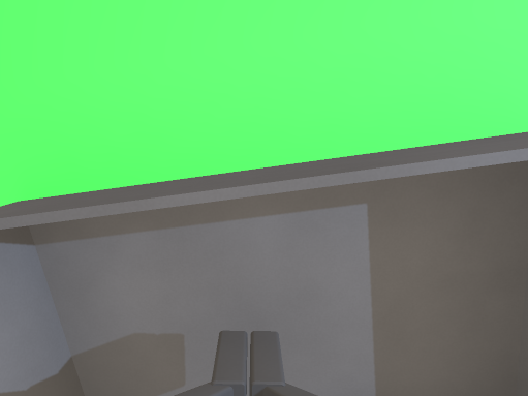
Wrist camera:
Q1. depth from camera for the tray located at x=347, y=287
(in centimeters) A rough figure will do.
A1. I'd estimate 12cm.

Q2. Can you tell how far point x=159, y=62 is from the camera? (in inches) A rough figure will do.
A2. Point x=159, y=62 sits about 4in away.

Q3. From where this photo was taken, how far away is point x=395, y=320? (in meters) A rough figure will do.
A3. Close to 0.13m.

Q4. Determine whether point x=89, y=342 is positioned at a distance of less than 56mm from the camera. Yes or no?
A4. no

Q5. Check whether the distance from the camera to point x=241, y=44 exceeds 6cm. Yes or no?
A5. yes

